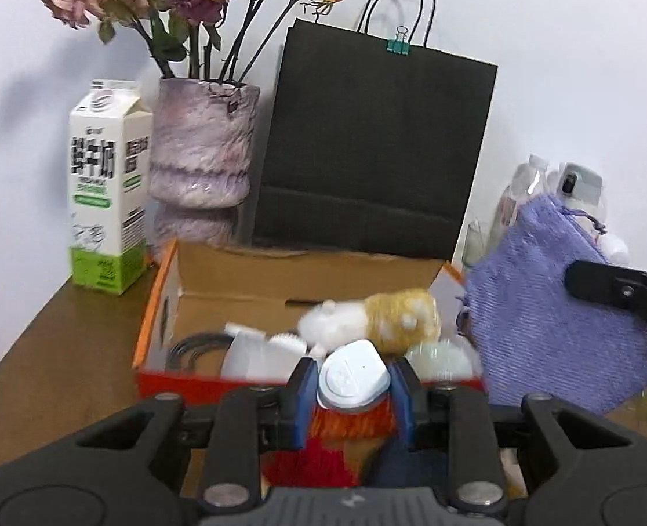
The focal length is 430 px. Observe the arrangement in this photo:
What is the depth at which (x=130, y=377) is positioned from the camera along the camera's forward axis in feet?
1.13

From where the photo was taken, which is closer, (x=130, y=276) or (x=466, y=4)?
(x=130, y=276)

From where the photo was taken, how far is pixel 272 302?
50.4 centimetres

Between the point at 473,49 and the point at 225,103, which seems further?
the point at 473,49

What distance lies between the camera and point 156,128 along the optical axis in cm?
46.2

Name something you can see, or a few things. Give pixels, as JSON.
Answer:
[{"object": "orange box", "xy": [158, 337]}]

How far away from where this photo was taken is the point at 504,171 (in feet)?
2.06

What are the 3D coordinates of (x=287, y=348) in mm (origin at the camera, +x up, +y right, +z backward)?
(-67, -28, -333)

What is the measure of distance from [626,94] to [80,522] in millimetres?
834

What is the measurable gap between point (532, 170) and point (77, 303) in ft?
2.12

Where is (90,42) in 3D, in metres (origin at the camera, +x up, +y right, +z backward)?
(0.318, -0.345, -0.506)

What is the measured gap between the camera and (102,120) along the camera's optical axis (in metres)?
0.38

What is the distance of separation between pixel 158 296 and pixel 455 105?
0.39m

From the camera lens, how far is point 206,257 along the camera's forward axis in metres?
0.47

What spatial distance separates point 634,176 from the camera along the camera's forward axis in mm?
638

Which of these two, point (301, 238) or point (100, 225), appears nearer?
point (100, 225)

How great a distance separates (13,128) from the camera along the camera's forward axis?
0.54 m

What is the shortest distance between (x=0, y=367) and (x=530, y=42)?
77.6 centimetres
